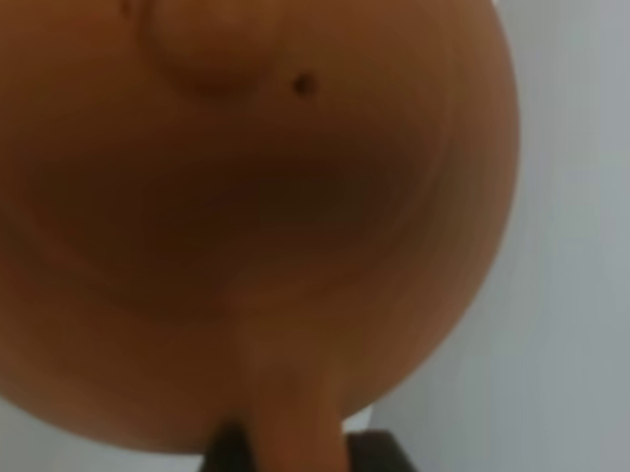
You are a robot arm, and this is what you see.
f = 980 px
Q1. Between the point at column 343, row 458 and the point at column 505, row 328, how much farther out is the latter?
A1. about 301 mm

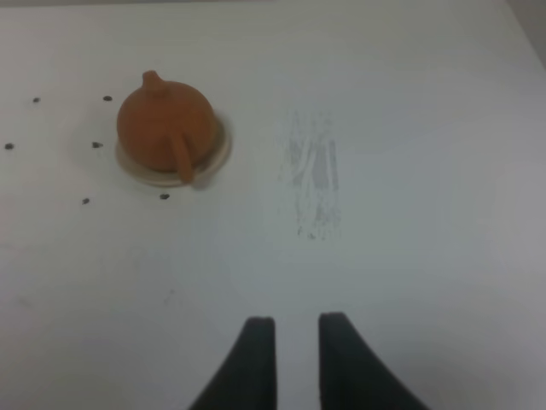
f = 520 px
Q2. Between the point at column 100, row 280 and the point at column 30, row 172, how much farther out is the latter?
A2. about 74 mm

